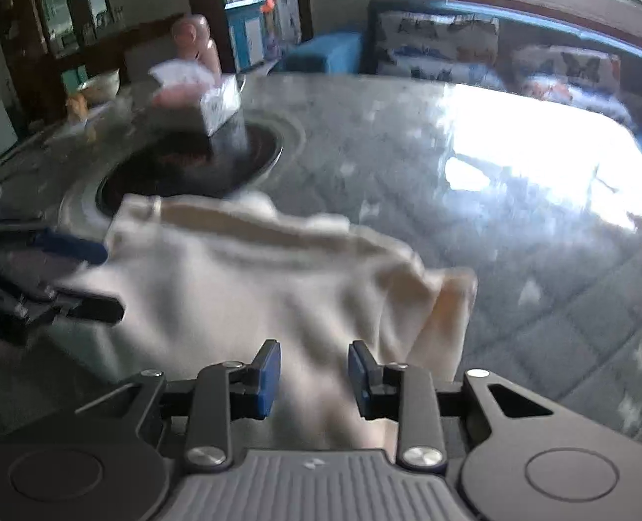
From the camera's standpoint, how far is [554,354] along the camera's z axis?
192 millimetres

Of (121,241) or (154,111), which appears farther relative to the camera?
(154,111)

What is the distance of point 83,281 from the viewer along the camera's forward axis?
9.42 inches

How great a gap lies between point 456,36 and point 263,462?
73.67 inches

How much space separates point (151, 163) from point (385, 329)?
0.387m

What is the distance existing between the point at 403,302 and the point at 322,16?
6.937 ft

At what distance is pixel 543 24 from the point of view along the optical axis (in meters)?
1.286

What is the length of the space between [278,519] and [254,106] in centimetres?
56.9

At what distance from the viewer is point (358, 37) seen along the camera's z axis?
154.2cm

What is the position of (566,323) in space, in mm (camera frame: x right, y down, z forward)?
(166, 43, 206)

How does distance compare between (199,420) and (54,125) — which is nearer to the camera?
(199,420)

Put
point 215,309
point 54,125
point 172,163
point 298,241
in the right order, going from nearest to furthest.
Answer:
point 215,309 < point 298,241 < point 172,163 < point 54,125

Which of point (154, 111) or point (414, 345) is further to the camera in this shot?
point (154, 111)

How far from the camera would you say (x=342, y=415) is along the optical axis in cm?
14.8

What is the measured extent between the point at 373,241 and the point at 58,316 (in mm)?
193

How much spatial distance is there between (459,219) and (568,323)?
0.126 meters

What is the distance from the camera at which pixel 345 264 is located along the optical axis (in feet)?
0.762

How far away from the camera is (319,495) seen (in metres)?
0.046

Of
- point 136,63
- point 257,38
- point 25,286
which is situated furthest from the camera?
point 257,38

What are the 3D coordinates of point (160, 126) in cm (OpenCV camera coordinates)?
(-24.7, -20.8, 50.6)

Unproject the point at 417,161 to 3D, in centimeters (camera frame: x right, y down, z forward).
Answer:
(10.0, -10.3, 36.4)

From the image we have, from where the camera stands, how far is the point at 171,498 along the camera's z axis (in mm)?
43

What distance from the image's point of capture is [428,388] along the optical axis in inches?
3.32
